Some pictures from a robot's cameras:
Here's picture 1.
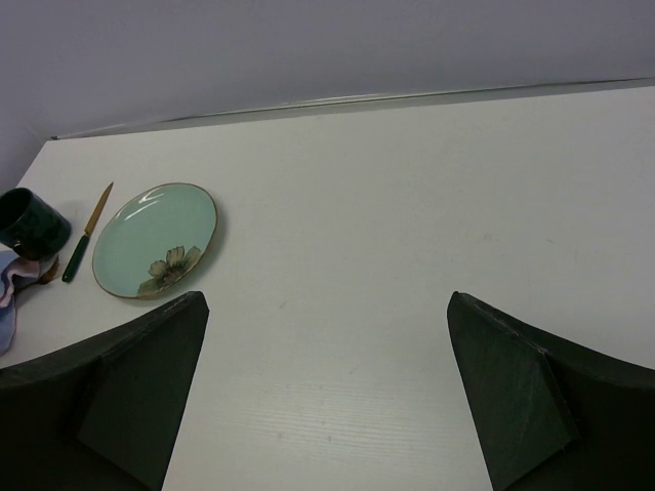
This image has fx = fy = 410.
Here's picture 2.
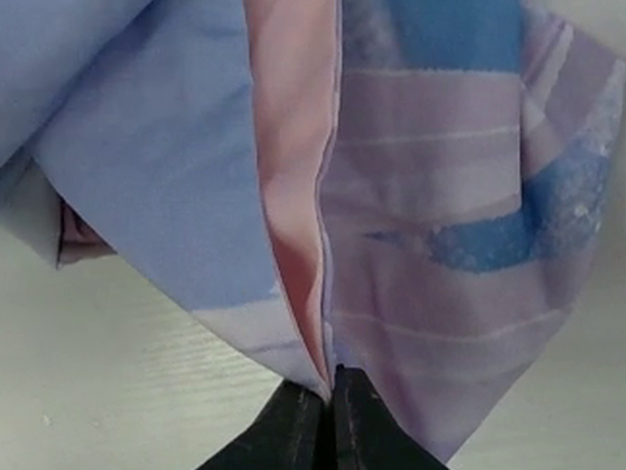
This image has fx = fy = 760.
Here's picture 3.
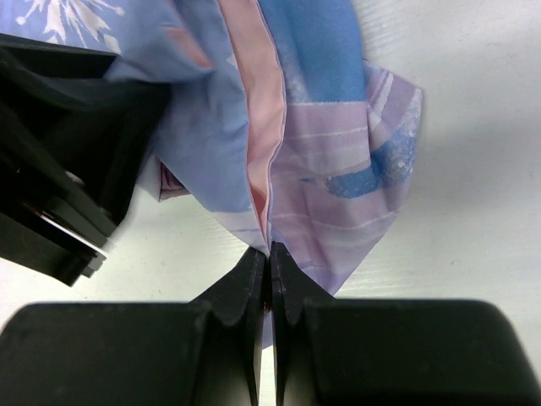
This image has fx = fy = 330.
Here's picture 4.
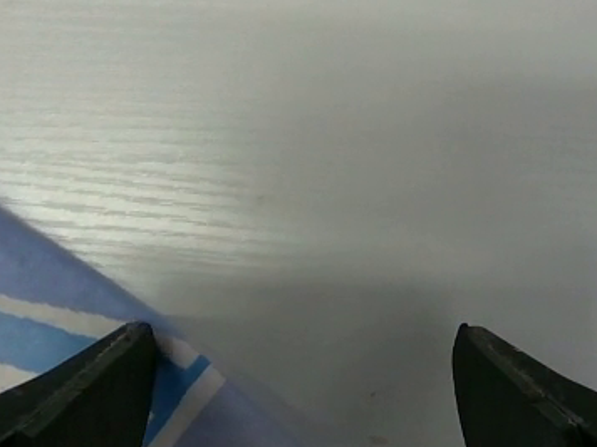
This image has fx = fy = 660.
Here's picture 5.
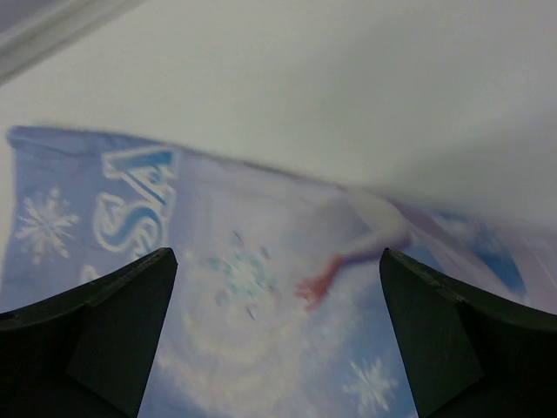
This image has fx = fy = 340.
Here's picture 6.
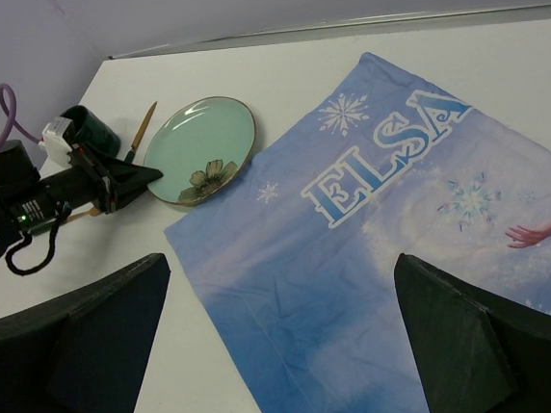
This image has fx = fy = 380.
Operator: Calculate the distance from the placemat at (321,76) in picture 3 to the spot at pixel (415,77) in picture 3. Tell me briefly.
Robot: About 44 millimeters.
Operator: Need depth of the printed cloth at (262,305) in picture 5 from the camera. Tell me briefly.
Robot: The printed cloth at (262,305) in picture 5 sits about 284 millimeters away.
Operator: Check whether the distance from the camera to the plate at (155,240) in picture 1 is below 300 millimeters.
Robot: Nope.
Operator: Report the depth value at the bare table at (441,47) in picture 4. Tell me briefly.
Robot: It's 151 millimeters away.
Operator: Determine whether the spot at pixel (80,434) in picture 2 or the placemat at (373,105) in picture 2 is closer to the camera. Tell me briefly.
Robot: the placemat at (373,105) in picture 2
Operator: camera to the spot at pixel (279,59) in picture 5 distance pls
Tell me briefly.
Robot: It's about 279 millimeters away.
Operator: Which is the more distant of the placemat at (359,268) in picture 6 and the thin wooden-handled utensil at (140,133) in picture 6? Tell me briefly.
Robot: The thin wooden-handled utensil sits farther back.
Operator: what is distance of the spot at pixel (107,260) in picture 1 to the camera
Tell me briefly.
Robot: About 603 millimeters from the camera.
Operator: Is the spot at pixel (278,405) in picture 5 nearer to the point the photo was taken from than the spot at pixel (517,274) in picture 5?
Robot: Nope.
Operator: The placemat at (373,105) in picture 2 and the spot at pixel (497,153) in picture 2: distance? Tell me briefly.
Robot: approx 30 millimeters
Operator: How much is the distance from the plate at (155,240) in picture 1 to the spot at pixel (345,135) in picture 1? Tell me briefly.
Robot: I get 327 millimeters.
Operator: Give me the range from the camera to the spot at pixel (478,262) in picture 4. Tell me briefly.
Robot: Close to 152 millimeters.
